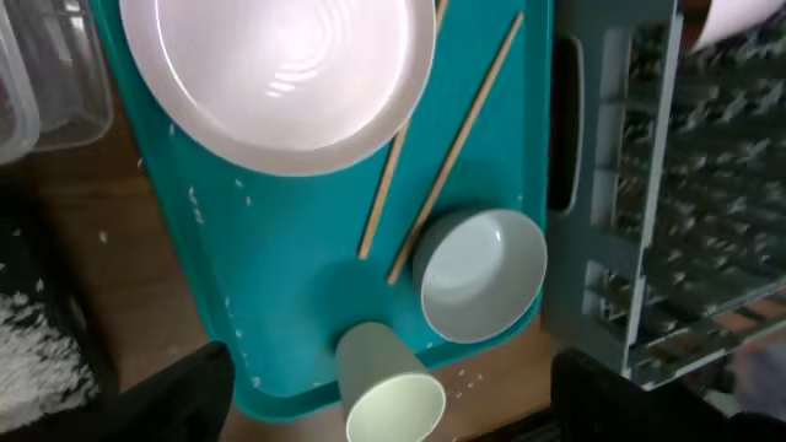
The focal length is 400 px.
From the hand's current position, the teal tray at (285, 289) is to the left.
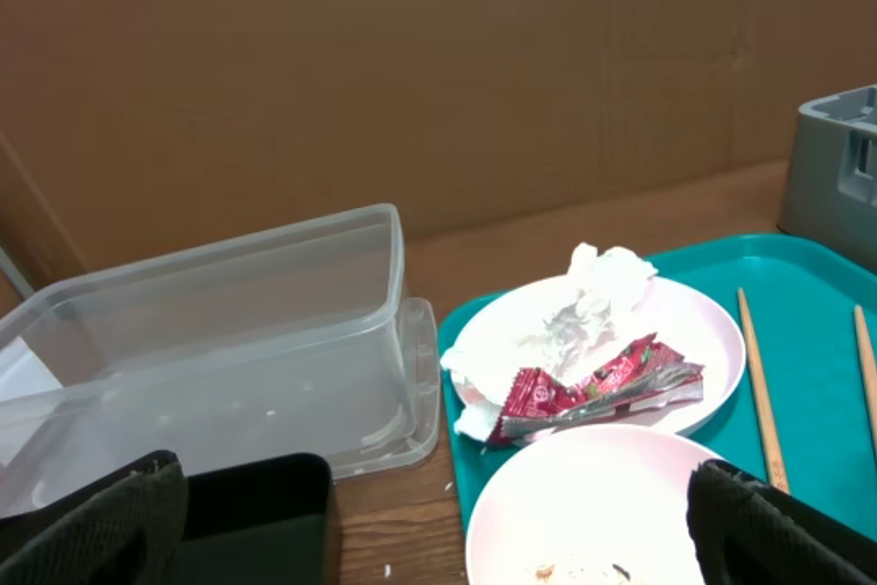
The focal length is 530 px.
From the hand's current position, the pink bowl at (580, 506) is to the right.
